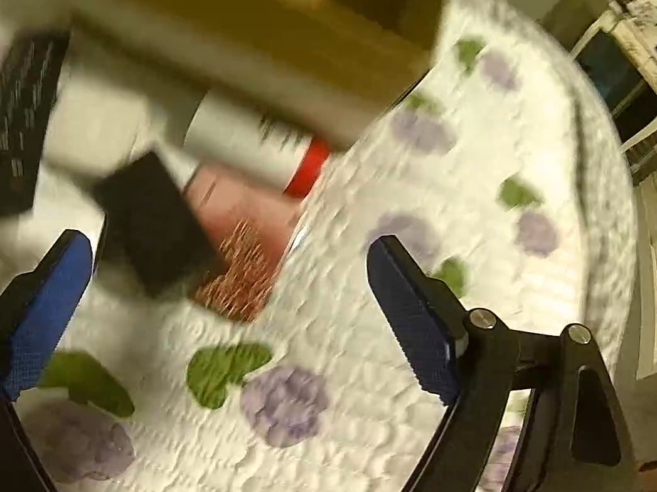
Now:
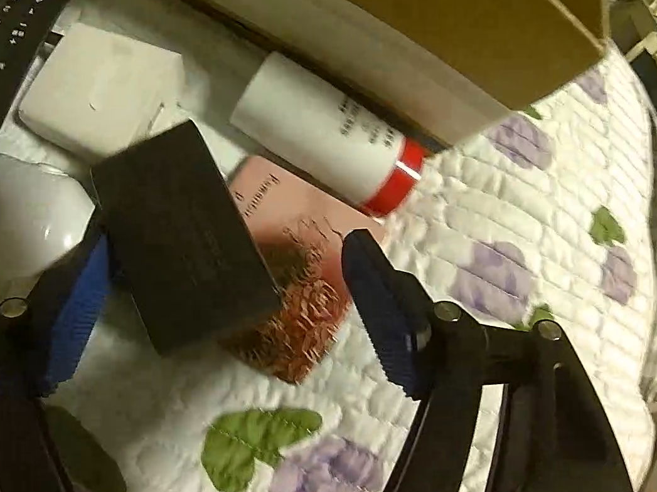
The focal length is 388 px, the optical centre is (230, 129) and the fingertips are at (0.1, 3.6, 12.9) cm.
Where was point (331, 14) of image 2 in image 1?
[243, 62]
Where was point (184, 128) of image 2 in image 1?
[149, 157]
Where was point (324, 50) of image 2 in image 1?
[246, 85]
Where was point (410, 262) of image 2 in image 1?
[329, 231]
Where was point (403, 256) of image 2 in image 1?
[323, 227]
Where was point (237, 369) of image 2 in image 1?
[206, 316]
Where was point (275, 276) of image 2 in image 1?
[224, 248]
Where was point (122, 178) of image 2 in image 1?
[114, 187]
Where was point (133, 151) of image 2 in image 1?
[118, 174]
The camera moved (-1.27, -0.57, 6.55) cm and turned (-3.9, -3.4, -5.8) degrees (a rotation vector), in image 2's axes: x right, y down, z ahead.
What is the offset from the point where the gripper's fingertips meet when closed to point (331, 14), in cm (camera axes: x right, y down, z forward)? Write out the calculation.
Match in image 1: (243, 62)
Lens distortion: too large to triangulate
Estimated depth ≈ 12.3 cm
Right of the camera ≈ 3.4 cm
Down from the camera ≈ -3.8 cm
From the fingertips = (right, down, depth) − fingertips = (3.4, -3.8, 12.3) − (0.1, 3.6, 12.9) = (3.3, -7.4, -0.6) cm
Between the fingers? no
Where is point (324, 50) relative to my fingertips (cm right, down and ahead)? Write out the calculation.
Match in image 1: (246, 85)
Lens distortion: too large to triangulate
Estimated depth ≈ 14.0 cm
Right of the camera = (x − centre x) × depth ÷ focal length = (324 − 230) × 14.0 ÷ 388 = 3.4 cm
Down from the camera = (y − centre y) × depth ÷ focal length = (50 − 129) × 14.0 ÷ 388 = -2.9 cm
From the fingertips = (right, down, depth) − fingertips = (3.4, -2.9, 14.0) − (0.1, 3.6, 12.9) = (3.3, -6.5, 1.1) cm
Between the fingers? no
